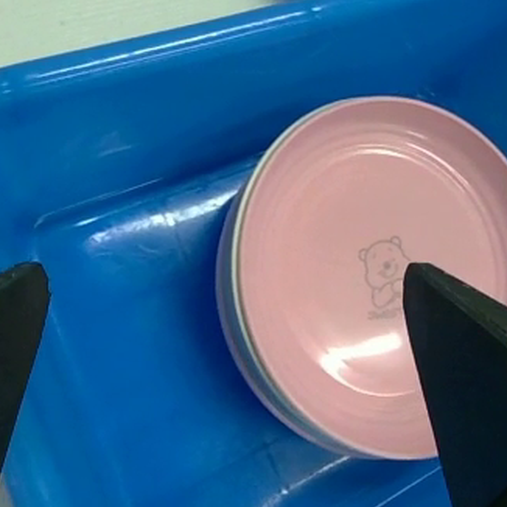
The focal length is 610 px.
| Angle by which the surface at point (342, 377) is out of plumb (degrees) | 68 |
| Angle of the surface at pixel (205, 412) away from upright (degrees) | 90 |
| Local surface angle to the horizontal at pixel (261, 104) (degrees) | 79 |
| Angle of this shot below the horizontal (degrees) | 69 |
